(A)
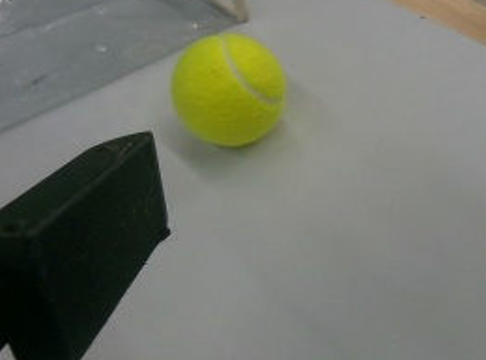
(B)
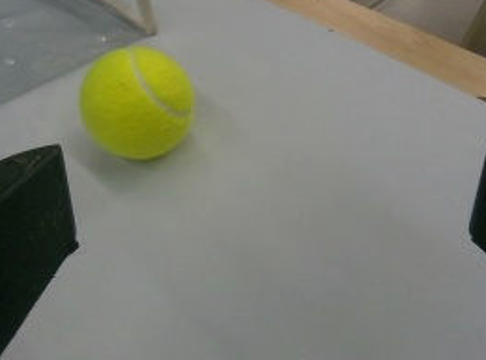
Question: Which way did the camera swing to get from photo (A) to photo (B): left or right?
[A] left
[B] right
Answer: B

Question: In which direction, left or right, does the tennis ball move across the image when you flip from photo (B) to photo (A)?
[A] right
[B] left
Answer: A

